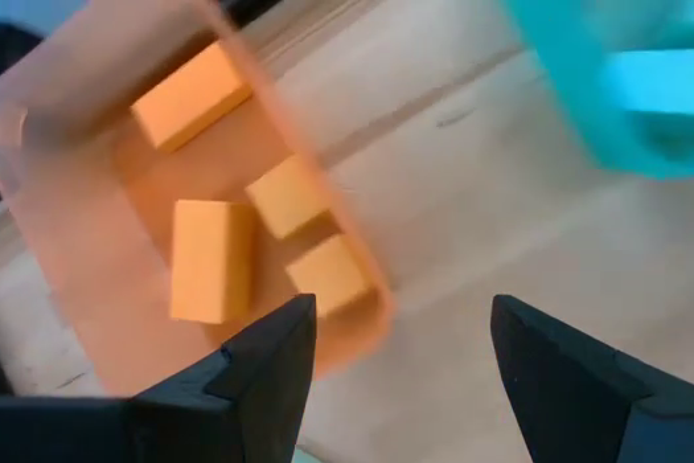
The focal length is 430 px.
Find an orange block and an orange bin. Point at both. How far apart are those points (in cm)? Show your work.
Orange block: at (202, 90), depth: about 22.4 cm
Orange bin: at (91, 187), depth: about 24.2 cm
Gap across the image: about 8.6 cm
Depth gap = 24.2 - 22.4 = 1.8 cm
Total distance = sqrt(gap across the image^2 + depth gap^2) = sqrt(8.6^2 + 1.8^2) = 8.8 cm
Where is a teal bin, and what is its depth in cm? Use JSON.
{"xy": [623, 146], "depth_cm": 16.1}
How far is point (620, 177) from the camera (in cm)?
20.2
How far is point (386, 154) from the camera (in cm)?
22.3
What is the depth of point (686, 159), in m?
0.146
